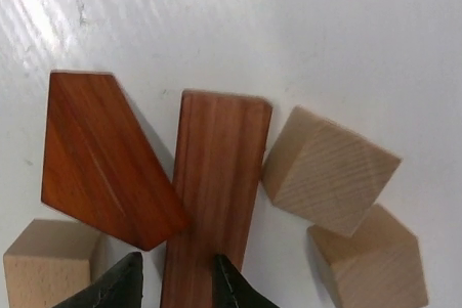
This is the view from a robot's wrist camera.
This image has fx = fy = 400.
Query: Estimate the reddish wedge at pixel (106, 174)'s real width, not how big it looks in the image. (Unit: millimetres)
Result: approx. 38 mm
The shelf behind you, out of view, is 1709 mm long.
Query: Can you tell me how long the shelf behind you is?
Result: 1709 mm
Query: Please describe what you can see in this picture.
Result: Two reddish-brown wooden pieces, one long and one angular, lie on a white surface with three pale wooden blocks, and the dark tips of my gripper show at the bottom edge.
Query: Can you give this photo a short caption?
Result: Wooden blocks on a white surface
